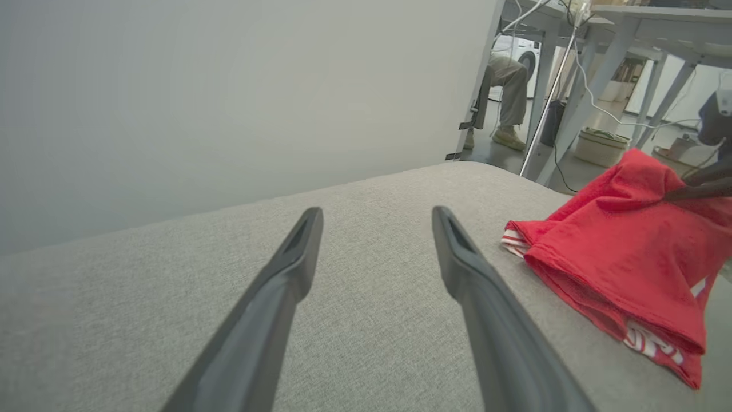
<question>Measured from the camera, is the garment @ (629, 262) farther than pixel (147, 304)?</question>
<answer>Yep</answer>
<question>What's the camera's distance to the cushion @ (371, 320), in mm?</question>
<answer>Approximately 220 millimeters</answer>
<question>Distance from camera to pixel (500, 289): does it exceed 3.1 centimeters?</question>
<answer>Yep</answer>
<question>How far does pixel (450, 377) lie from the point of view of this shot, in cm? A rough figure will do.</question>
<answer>Approximately 19 centimeters</answer>
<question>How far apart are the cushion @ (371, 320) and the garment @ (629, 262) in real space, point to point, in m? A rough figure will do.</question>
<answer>Approximately 0.26 meters</answer>
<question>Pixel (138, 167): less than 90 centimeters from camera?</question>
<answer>Yep</answer>
